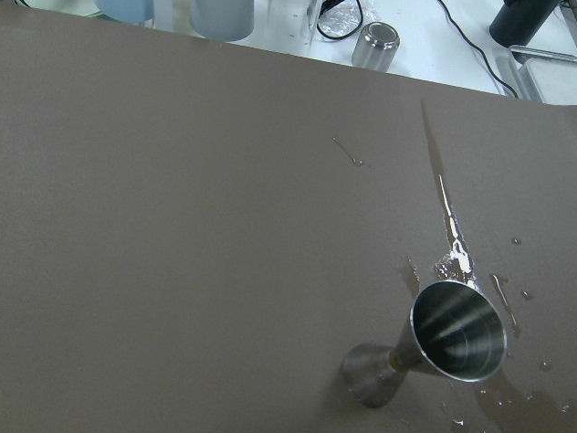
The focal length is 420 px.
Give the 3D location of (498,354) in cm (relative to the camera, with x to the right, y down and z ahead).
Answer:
(9.9, 6.5, 19.9)

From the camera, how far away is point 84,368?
0.868 feet

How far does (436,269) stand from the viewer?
1.142 ft

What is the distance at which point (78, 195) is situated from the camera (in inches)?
12.77

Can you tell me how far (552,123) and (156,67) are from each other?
427 millimetres

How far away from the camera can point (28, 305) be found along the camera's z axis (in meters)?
0.277

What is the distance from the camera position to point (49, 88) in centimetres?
37.2

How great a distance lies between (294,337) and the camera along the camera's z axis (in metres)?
0.298

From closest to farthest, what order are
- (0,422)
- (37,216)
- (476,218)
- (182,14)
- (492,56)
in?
(0,422) → (37,216) → (476,218) → (182,14) → (492,56)

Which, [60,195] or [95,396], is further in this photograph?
[60,195]

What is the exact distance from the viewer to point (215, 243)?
32.5 centimetres

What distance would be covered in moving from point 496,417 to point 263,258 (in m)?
0.199

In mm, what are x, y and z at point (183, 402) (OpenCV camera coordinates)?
(-66, 116, 265)

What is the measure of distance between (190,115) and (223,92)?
1.71 inches

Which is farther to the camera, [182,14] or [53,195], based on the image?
[182,14]

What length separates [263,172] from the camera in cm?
36.7

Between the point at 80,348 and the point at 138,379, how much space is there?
0.042 m

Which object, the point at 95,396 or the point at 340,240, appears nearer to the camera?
the point at 95,396

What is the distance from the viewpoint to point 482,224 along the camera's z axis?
1.249 feet

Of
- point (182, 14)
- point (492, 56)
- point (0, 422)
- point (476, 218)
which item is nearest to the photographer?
point (0, 422)

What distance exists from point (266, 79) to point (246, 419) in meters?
0.309

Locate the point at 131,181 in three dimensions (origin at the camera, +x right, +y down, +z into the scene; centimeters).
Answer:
(-12.5, -2.8, 33.9)

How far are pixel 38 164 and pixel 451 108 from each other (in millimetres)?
396
